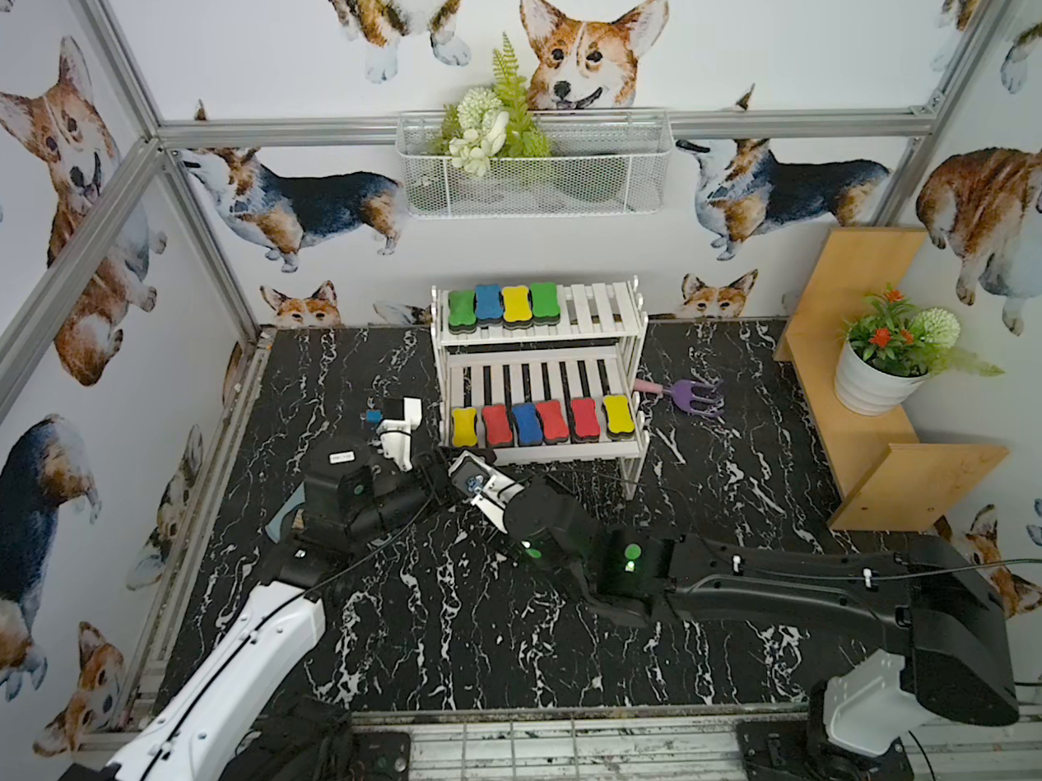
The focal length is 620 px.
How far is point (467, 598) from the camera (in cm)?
89.2
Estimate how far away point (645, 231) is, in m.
1.124
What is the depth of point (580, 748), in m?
0.771
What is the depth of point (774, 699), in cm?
80.5
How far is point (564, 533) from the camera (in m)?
0.536
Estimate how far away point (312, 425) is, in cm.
109.2
